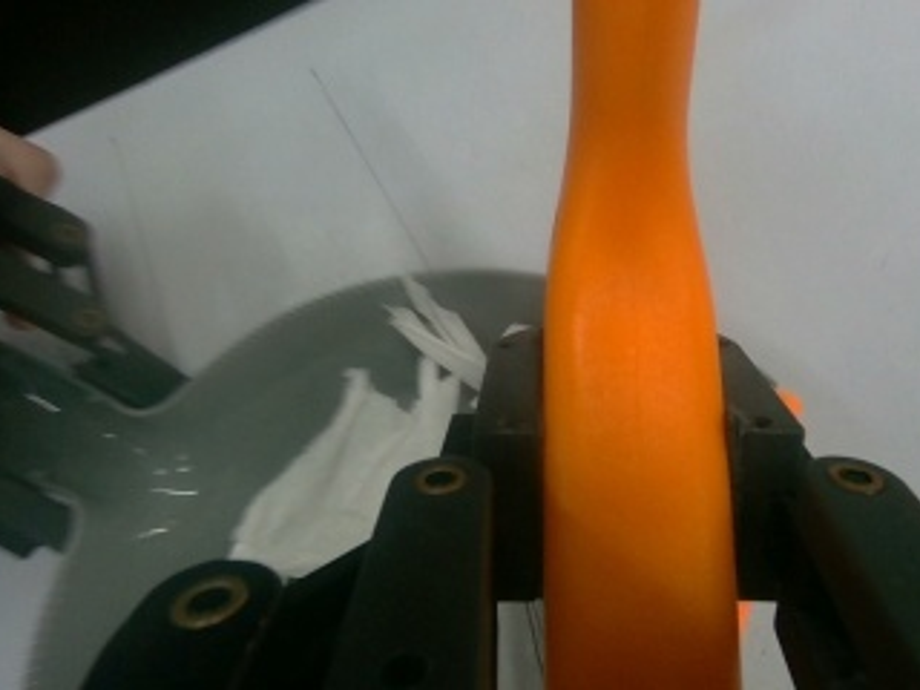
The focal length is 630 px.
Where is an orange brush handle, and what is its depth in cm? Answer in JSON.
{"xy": [642, 587], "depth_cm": 7.1}
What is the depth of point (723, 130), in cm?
22.1
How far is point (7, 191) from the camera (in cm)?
15.0
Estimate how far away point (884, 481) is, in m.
0.07
